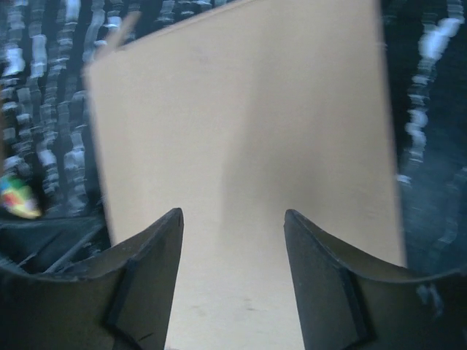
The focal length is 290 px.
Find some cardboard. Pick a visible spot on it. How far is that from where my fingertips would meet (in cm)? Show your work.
Where the fingertips would meet: at (233, 215), depth ≈ 14.9 cm
Cardboard: at (242, 114), depth ≈ 19.1 cm
Forward = object depth - fingertip depth = 19.1 - 14.9 = 4.2 cm
Right of the fingertips ≈ 0.6 cm
Down from the fingertips ≈ -6.2 cm
Distance = sqrt(forward^2 + right^2 + down^2) = sqrt(4.2^2 + 0.6^2 + (-6.2)^2) = 7.5 cm
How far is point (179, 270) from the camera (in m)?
0.223
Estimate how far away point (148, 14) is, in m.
0.286
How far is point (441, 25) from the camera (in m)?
0.192
